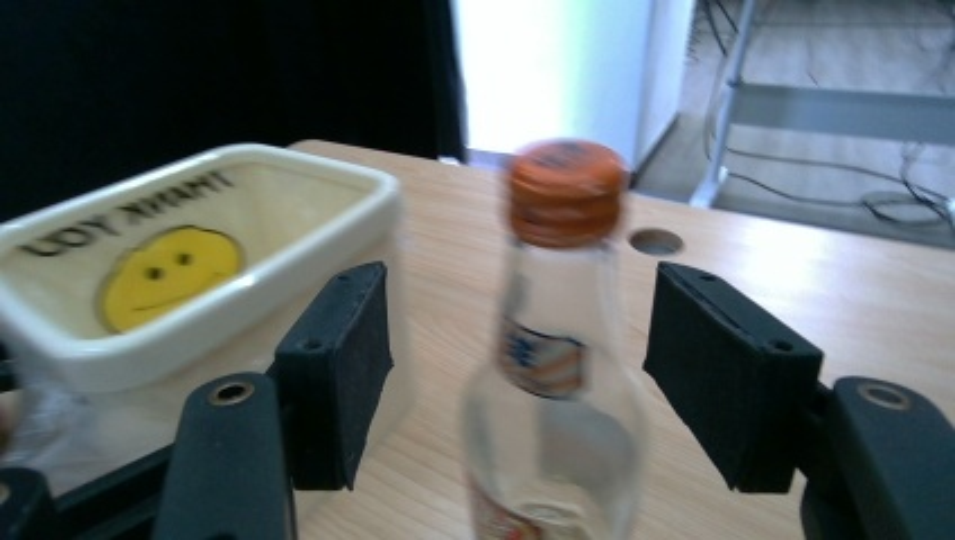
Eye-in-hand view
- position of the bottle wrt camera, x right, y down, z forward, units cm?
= (2.0, 3.7, 13.0)
